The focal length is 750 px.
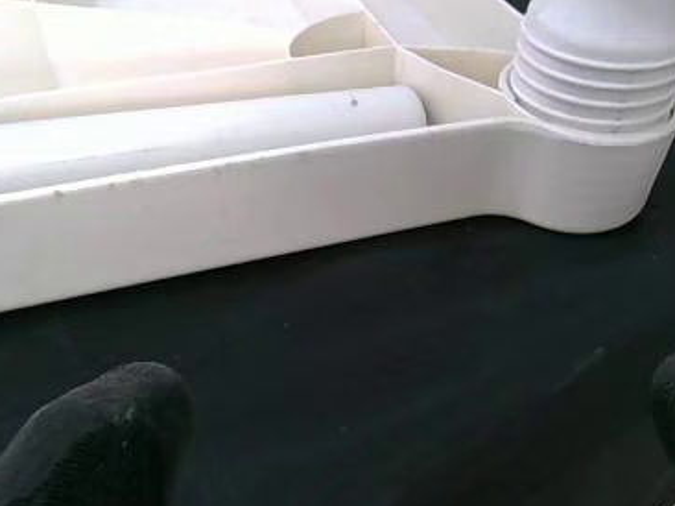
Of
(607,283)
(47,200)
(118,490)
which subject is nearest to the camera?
(118,490)

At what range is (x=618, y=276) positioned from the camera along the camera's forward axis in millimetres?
216

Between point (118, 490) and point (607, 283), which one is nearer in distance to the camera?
point (118, 490)

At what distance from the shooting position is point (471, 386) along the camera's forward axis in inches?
7.44

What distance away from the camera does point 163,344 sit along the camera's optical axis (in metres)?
0.191

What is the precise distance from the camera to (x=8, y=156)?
0.612 feet

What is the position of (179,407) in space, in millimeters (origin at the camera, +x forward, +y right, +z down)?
(94, -20, 20)

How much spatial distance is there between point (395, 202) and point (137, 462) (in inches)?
5.46

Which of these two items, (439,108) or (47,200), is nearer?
(47,200)

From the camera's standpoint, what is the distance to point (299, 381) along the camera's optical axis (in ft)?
0.612

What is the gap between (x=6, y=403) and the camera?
0.584 feet

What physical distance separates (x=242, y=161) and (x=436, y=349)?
70 mm

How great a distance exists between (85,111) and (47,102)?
0.033 ft

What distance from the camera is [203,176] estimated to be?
18.1cm

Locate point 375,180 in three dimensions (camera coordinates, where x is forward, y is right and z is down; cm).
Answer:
(19.9, 1.0, -1.9)

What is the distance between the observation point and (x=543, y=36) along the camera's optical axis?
0.635ft

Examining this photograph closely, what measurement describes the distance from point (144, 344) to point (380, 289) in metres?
0.066

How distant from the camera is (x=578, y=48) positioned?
0.189 meters

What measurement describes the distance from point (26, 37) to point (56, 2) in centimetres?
8.6

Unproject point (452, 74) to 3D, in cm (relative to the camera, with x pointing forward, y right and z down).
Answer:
(21.6, 3.4, -5.2)

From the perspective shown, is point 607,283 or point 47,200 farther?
point 607,283

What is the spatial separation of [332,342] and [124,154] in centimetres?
7.3

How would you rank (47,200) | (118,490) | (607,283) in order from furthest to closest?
(607,283), (47,200), (118,490)
